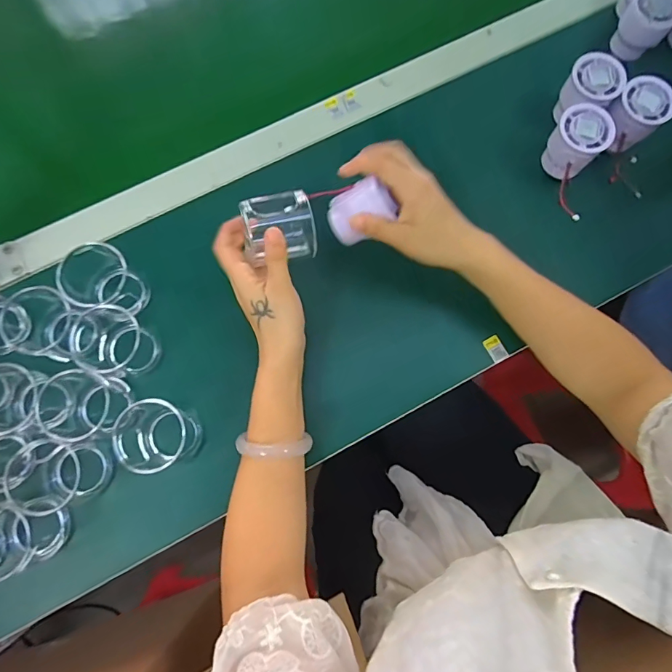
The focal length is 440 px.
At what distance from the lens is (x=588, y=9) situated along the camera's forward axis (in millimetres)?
509

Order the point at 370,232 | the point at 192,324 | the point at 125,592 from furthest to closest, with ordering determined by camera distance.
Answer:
the point at 125,592
the point at 192,324
the point at 370,232

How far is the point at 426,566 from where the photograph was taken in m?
0.408

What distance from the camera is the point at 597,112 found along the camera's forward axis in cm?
42.3

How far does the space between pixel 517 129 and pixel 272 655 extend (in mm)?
552

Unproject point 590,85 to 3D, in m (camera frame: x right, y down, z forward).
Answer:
(0.254, -0.249, 0.435)

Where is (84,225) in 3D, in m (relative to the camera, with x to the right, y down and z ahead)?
(-0.254, -0.111, 0.450)

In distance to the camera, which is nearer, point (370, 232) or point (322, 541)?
point (370, 232)

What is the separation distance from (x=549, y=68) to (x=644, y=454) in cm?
43.3

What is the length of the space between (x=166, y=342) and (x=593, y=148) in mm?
467

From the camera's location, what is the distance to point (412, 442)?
1.852 ft

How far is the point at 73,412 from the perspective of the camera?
41.7 cm

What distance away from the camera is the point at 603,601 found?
0.704 feet

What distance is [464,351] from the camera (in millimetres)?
441

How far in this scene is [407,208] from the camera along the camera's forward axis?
370 millimetres

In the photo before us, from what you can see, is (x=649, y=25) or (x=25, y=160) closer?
(x=649, y=25)

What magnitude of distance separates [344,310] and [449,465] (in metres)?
0.243

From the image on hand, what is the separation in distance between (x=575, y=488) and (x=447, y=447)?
0.148 meters

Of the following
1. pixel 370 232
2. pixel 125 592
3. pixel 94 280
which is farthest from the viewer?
pixel 125 592

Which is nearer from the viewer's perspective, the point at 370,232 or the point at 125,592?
the point at 370,232

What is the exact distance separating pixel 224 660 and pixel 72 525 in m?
0.214

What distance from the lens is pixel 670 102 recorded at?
43.1 cm

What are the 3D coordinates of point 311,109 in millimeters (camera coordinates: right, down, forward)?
(-26, -246, 483)
